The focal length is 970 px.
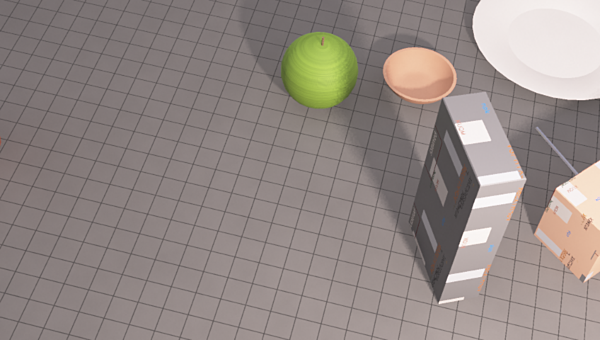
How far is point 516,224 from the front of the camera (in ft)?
3.018

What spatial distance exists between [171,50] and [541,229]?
1.388 feet

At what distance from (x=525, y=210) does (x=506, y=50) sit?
20.6cm

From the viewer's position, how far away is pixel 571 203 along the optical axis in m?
0.846

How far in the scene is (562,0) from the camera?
1.105 meters

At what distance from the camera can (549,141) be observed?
98.2cm

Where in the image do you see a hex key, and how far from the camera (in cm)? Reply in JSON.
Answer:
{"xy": [556, 151], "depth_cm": 97.5}

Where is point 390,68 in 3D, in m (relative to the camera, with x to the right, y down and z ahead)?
(0.094, -0.106, 1.013)

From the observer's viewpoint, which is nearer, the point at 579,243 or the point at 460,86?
the point at 579,243

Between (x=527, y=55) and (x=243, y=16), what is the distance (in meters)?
0.313

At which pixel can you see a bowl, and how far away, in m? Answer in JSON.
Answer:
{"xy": [419, 75], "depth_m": 1.025}

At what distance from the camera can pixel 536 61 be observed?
3.443 ft

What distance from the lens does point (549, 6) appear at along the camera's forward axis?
110.3cm

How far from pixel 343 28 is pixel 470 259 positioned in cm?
35.7

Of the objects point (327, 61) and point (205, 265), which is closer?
point (205, 265)

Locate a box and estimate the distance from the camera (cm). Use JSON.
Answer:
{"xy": [464, 196], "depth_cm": 75.8}

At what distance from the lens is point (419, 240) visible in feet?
2.908

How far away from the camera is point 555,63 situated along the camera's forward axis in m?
1.049

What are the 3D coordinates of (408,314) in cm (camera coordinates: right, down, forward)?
(9.5, 12.7, 85.2)

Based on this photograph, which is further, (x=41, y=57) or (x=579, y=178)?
(x=41, y=57)
